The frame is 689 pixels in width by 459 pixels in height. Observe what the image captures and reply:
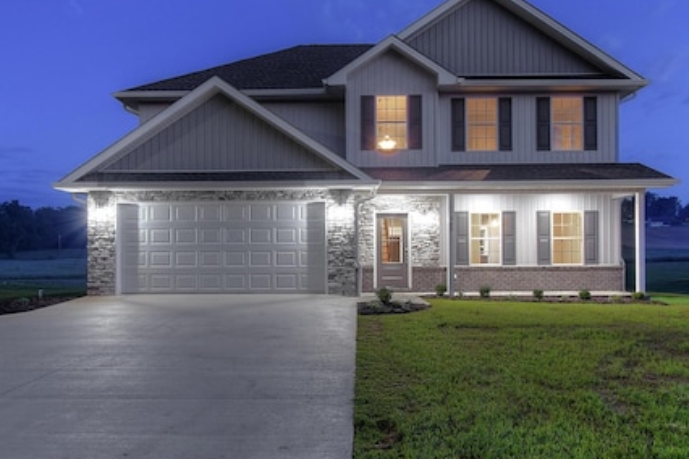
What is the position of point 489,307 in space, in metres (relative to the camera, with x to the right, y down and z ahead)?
(3.43, 1.84, 12.62)

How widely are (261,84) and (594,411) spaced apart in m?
14.6

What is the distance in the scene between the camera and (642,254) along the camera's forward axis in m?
15.0

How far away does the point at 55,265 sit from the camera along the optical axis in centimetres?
5136

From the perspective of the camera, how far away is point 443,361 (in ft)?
23.7

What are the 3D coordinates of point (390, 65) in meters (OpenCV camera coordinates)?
(1.40, -4.95, 15.90)

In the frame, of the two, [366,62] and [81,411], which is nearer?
[81,411]

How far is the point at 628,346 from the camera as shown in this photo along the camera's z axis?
8151mm

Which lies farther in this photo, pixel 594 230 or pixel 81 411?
pixel 594 230

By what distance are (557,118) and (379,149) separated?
5.68 m

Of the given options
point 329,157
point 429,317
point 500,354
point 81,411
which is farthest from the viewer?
point 329,157

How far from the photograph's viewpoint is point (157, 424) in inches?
201

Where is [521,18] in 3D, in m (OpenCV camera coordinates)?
(5.70, -6.80, 16.75)

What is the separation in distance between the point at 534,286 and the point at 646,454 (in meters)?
12.1

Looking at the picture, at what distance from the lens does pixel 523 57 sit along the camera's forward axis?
1669 cm

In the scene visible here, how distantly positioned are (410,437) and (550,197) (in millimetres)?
12831

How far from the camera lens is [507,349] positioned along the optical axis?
798cm

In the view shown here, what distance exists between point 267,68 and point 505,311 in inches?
460

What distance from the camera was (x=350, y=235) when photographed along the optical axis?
14.0 meters

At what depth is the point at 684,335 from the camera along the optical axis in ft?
29.9

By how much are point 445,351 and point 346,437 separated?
346 centimetres

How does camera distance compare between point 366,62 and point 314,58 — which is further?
point 314,58

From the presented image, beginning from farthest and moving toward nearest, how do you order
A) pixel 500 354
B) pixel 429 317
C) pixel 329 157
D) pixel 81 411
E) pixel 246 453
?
pixel 329 157 → pixel 429 317 → pixel 500 354 → pixel 81 411 → pixel 246 453
